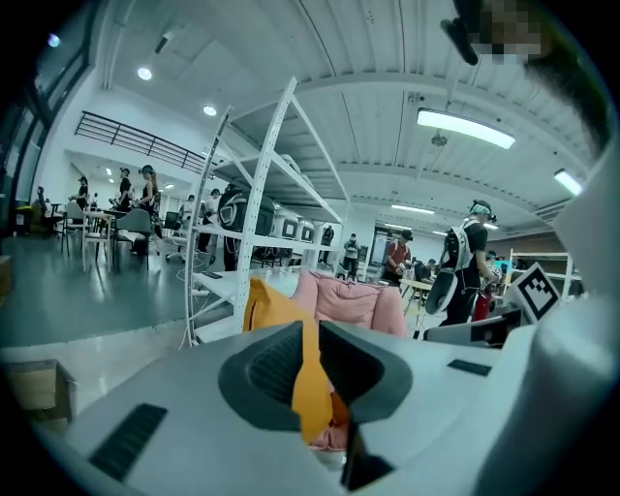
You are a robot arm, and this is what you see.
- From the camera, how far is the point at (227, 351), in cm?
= 6.2
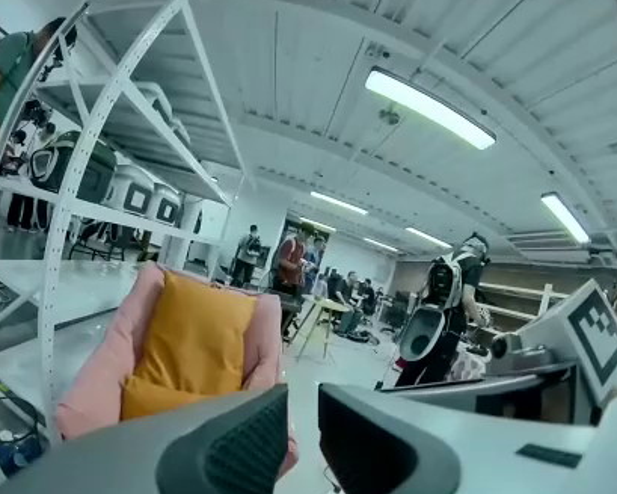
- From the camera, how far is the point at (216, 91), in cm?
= 115.7
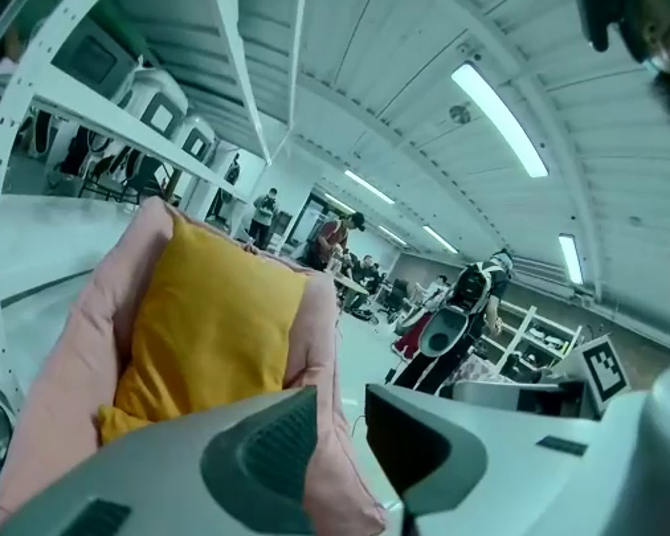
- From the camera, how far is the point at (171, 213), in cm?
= 46.0
